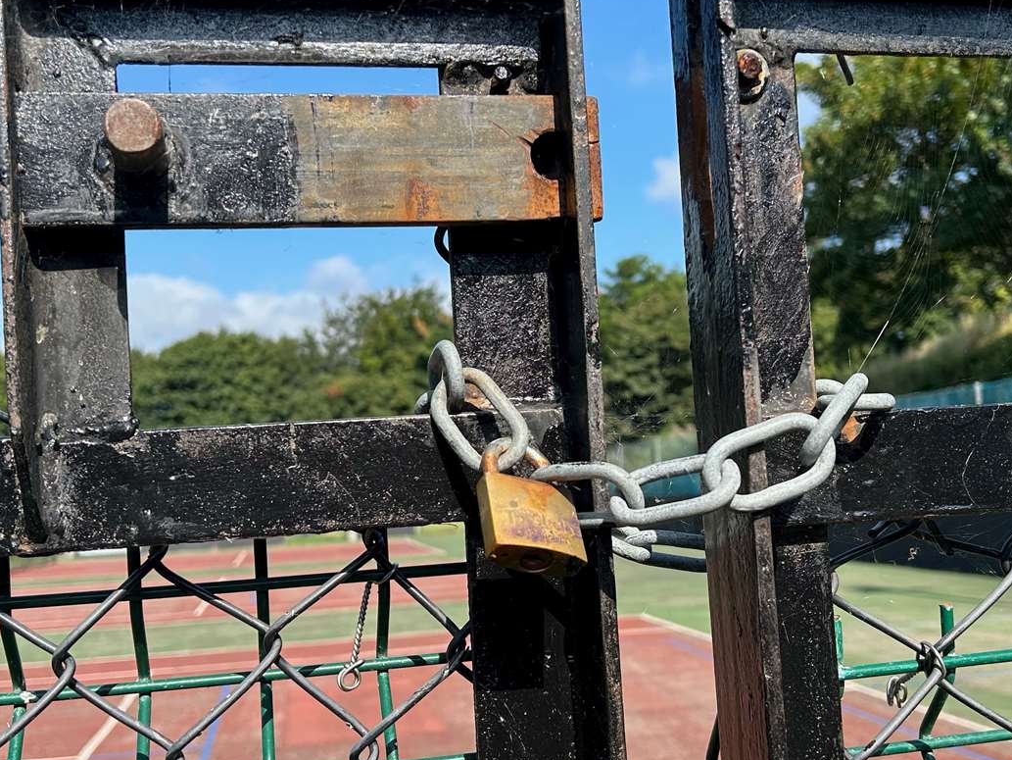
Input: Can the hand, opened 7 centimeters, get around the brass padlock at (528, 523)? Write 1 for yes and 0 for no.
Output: 1
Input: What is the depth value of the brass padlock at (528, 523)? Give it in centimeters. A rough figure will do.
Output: 55 centimeters or so.
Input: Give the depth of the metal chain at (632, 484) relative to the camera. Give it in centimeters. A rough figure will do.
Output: Estimated at 56 centimeters.
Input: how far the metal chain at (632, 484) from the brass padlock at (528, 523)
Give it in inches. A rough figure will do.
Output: I get 2 inches.
